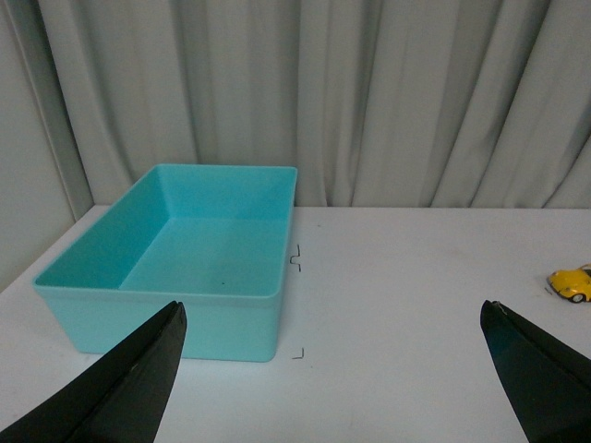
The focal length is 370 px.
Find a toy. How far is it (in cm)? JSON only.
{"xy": [572, 283], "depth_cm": 47.1}
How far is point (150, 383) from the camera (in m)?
0.08
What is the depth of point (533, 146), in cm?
57.7
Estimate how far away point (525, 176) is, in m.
0.60
